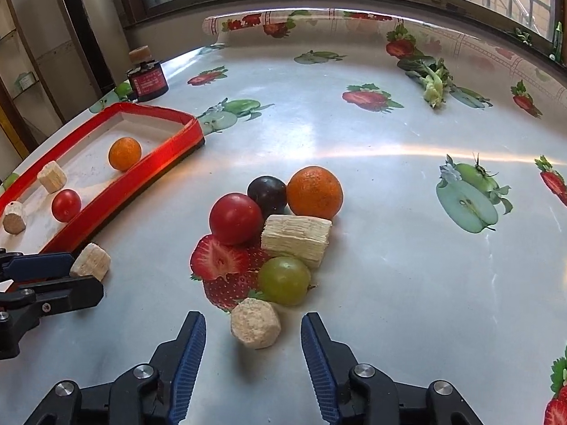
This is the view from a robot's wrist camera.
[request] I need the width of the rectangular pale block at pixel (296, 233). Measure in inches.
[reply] 0.9in
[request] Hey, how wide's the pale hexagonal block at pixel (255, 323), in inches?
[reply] 1.0in
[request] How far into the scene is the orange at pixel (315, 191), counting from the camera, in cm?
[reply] 15.9cm
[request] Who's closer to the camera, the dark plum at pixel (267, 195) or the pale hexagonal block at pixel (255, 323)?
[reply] The pale hexagonal block
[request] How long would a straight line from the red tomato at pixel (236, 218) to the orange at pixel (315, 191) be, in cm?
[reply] 5.0cm
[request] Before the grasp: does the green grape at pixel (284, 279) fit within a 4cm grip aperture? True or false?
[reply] True
